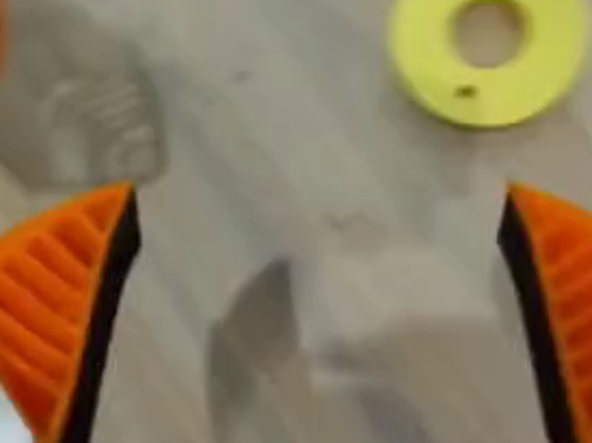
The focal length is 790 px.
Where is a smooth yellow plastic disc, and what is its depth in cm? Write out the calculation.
Position in the image: (465, 94)
Edges: (392, 33), (588, 33)
Apparent size = 588 - 392 = 196 px
Actual size ≈ 8.9 cm
Depth = focal length · actual size / apparent size = 790 · 8.9 / 196 = 35.9 cm
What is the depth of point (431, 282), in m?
0.37
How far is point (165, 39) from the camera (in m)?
0.40
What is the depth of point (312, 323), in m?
0.37
